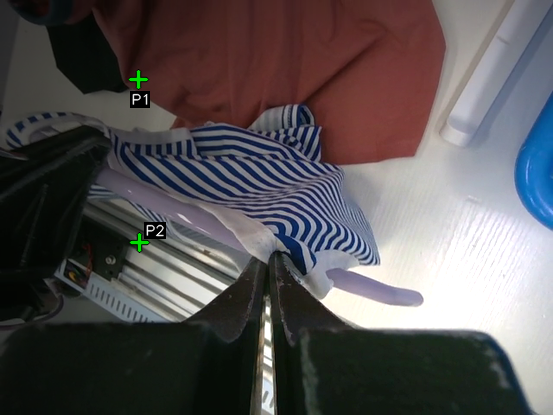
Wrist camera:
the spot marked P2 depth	48.2 cm
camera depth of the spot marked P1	36.5 cm
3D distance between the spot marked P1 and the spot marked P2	22.7 cm
